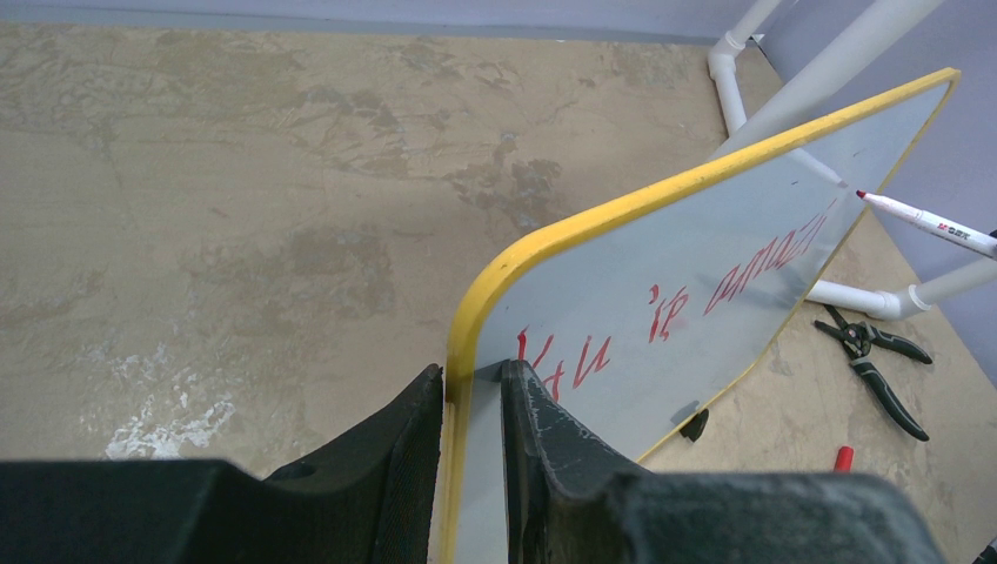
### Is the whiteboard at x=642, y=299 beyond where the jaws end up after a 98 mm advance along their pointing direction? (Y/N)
N

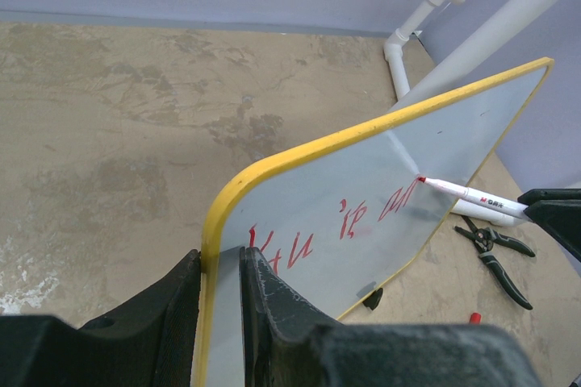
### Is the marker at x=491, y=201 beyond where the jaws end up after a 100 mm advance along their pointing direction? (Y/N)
N

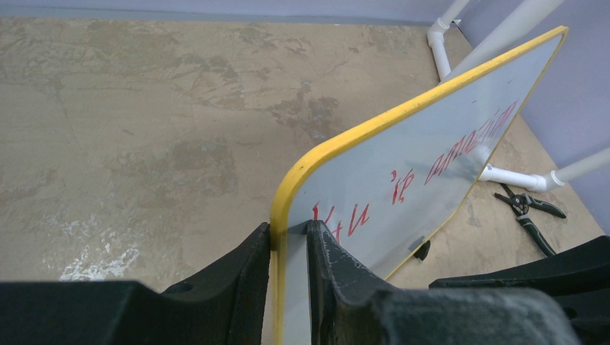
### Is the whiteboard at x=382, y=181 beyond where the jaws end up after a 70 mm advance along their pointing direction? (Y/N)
N

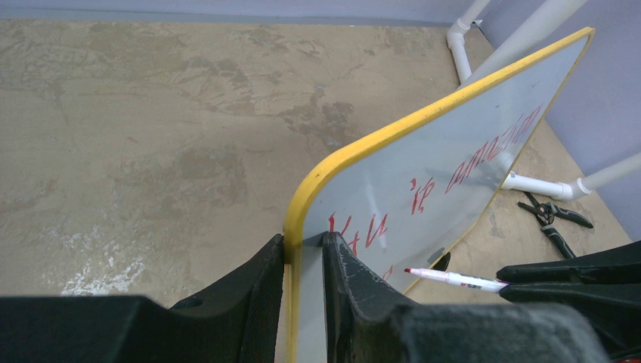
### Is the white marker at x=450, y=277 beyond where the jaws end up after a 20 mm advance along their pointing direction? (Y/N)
Y

